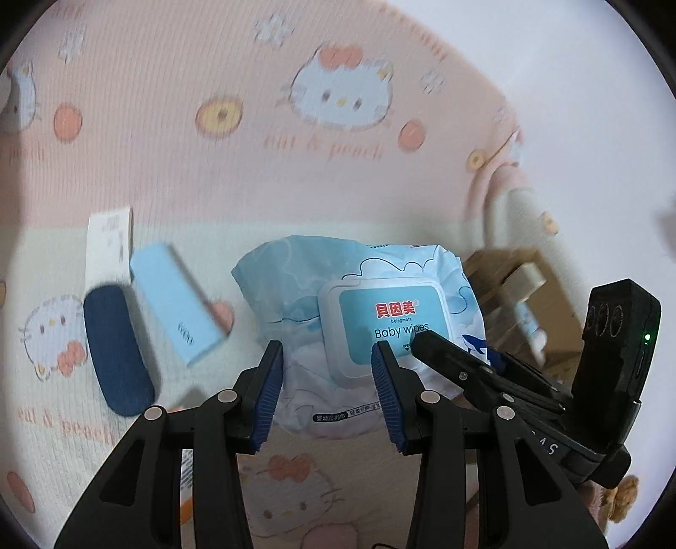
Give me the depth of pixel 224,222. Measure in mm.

around 364 millimetres

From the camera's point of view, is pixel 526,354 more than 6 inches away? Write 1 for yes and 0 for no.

1

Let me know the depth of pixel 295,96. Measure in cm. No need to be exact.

around 33 centimetres

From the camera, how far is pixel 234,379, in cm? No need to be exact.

around 26 centimetres

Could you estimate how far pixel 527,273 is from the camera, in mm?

around 350 millimetres

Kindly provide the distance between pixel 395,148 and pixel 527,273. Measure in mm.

around 333 millimetres

